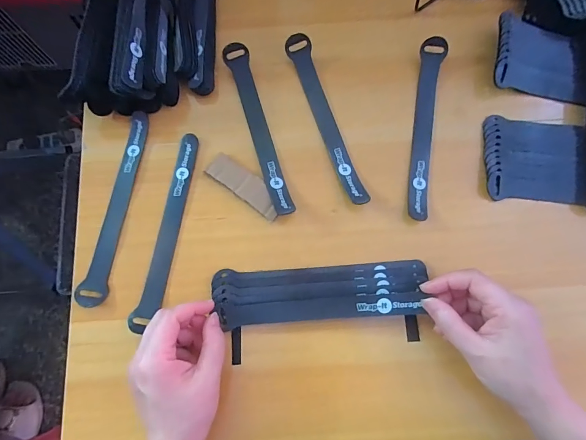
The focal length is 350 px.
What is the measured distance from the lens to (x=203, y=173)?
35.5cm

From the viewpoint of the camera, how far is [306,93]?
0.383 meters

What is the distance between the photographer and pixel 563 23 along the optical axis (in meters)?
0.401

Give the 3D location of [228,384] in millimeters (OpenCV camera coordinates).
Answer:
(-58, 146, 307)

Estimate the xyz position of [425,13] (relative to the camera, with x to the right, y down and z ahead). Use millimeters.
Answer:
(156, -244, 413)

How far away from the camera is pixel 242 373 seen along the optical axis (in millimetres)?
313

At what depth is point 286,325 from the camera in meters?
0.326

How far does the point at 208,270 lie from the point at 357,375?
168mm

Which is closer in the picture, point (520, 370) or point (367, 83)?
point (520, 370)

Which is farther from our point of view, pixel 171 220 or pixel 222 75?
pixel 222 75

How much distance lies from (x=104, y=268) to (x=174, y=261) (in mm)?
70

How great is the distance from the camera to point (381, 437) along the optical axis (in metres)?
0.289

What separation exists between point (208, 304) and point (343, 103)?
0.826 feet

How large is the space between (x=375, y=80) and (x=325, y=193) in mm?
149

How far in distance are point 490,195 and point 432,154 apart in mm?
69

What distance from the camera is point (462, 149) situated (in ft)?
1.202

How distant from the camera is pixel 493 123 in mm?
374

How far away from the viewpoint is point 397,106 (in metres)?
0.383

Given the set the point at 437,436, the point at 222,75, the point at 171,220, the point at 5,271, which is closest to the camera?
the point at 437,436

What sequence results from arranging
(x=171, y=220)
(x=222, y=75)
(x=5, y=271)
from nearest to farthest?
(x=171, y=220) < (x=222, y=75) < (x=5, y=271)

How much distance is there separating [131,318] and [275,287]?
13.5 cm

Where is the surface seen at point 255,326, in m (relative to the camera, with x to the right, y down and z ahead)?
(-0.036, 0.100, 0.324)

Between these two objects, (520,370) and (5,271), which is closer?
(520,370)
